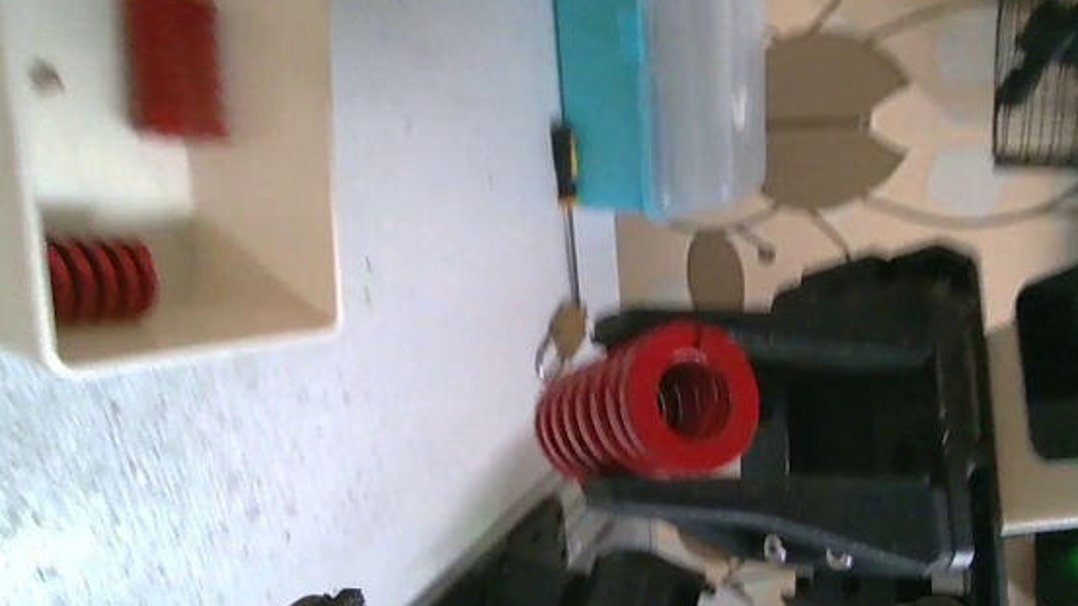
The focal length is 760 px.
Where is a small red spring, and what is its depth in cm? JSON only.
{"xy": [102, 279], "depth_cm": 25.2}
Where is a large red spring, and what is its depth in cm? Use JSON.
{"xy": [691, 431], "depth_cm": 14.1}
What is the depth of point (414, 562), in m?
0.465
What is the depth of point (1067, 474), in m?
0.175
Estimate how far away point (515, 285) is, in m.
0.549
